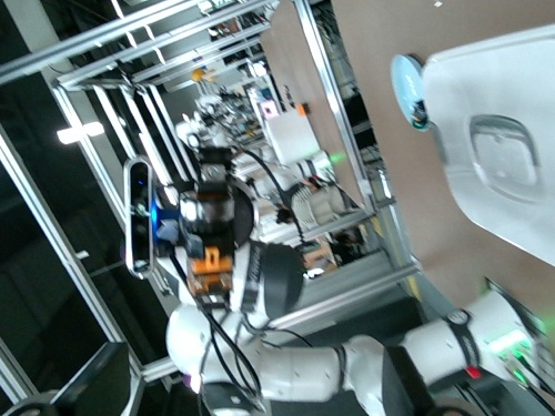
> So how far is the surface at (476, 262) from the surface at (341, 301)? Reply in plain English.
The 3D distance between the surface at (476, 262) and the surface at (341, 301) comes to 29.3 inches.
> Can you estimate how far the surface at (366, 359) is from the surface at (103, 412)? Reply in plain English.
The actual distance between the surface at (103, 412) and the surface at (366, 359) is close to 35.6 inches.
> please estimate depth for the surface at (57, 412)
Reply in plain English.
Measured from the camera, the surface at (57, 412) is 4.5 inches away.
> 140 inches: is the surface at (50, 227) farther than that from the camera?
nope
> How far is the surface at (341, 301) from where the picture was taken? Reply in plain English.
The camera sees the surface at (341, 301) at a depth of 68.0 inches.
> Straight-line distance, the surface at (464, 310) to the surface at (50, 227)? Reply in plain English.
The estimated distance from the surface at (50, 227) to the surface at (464, 310) is 52.0 inches.
> ok so the surface at (103, 412) and the surface at (464, 310), which one is further away from the camera in this shot
Reply in plain English.
From the camera's viewpoint, the farther of the surface at (103, 412) and the surface at (464, 310) is the surface at (464, 310).
> At what distance from the camera does the surface at (366, 359) appear? Reply in plain English.
In this image, the depth of the surface at (366, 359) is roughly 37.6 inches.
